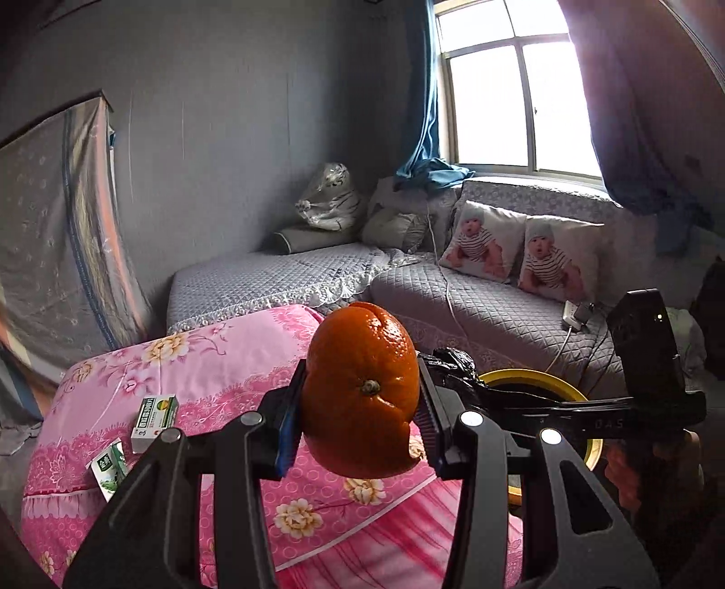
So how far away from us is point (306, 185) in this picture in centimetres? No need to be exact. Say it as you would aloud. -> two hundred one centimetres
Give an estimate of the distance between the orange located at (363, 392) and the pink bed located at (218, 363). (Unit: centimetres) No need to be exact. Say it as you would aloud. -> forty-nine centimetres
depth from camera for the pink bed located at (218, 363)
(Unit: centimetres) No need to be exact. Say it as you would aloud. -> forty-seven centimetres
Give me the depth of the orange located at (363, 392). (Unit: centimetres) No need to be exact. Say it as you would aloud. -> eight centimetres
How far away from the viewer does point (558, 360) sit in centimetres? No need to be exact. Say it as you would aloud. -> sixty-four centimetres
